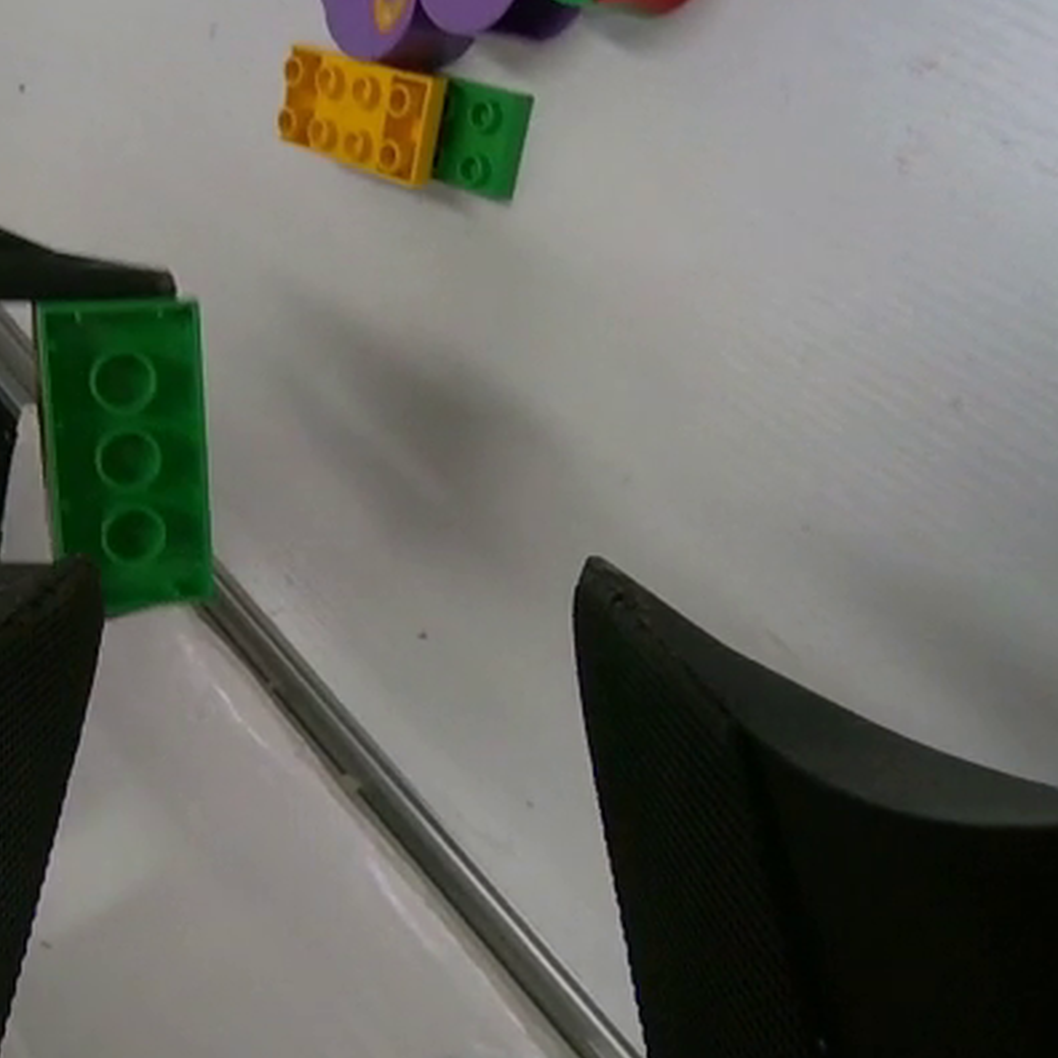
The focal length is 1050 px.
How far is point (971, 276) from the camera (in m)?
0.237
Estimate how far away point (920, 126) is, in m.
0.238
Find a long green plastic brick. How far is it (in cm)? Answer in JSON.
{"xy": [121, 364], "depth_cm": 21.1}
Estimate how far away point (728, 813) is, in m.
0.083
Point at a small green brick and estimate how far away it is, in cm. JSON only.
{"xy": [482, 132], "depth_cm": 31.3}
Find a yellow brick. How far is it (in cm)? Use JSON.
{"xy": [359, 113], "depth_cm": 32.3}
